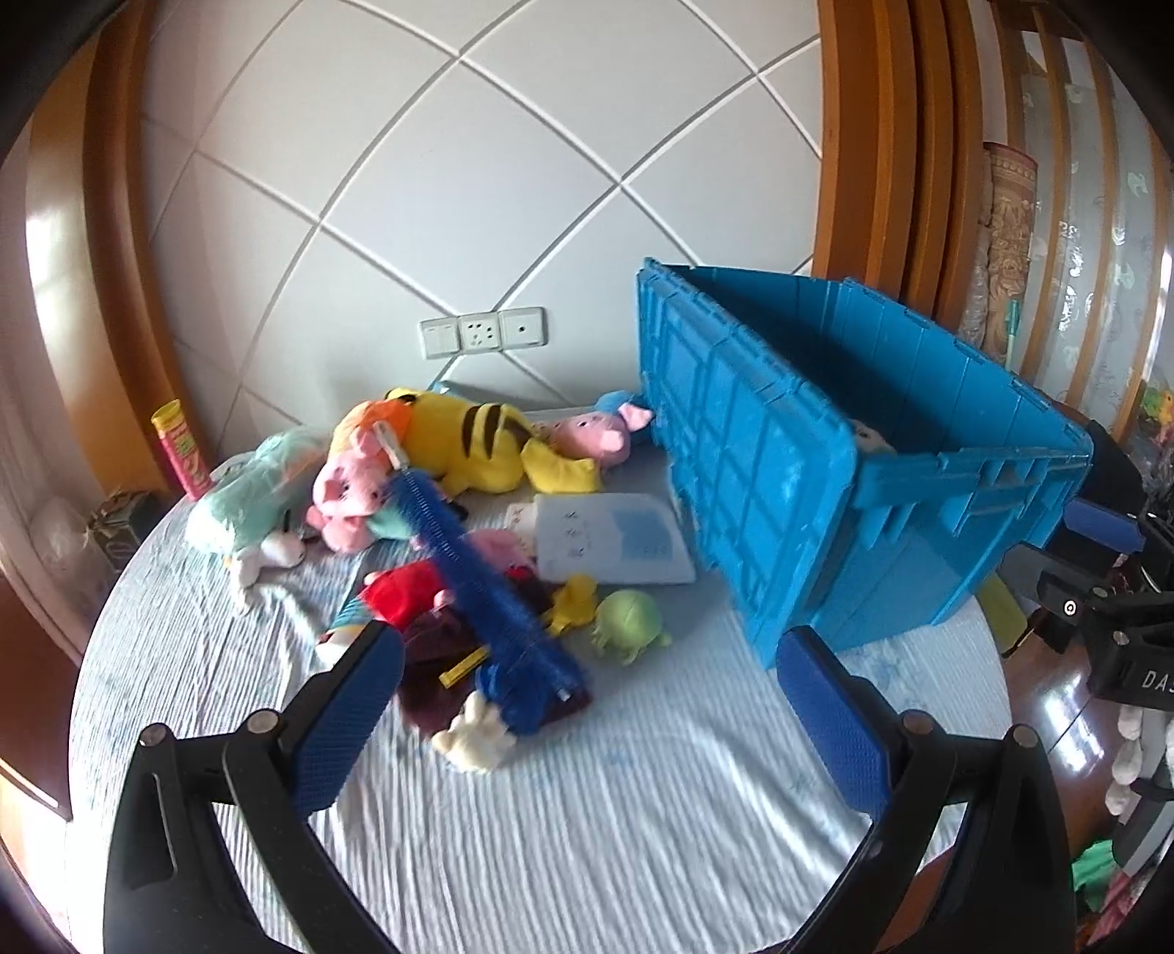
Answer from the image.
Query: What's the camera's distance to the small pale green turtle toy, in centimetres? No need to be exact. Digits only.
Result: 45
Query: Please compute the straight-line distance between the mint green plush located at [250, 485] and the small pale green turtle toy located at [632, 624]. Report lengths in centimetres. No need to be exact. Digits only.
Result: 53
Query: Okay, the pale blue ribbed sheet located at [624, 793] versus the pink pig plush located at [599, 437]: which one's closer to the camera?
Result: pale blue ribbed sheet
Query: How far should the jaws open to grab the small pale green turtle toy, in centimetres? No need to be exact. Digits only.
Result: 8
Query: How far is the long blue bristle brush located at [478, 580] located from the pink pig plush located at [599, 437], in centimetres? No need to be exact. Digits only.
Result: 32
